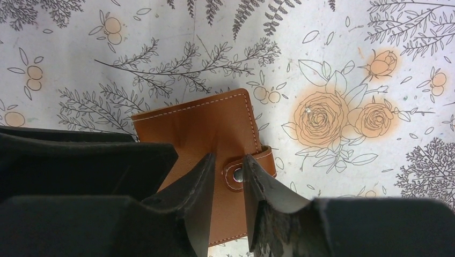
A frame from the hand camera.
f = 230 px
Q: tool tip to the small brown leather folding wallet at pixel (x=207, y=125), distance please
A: 2.5 centimetres.
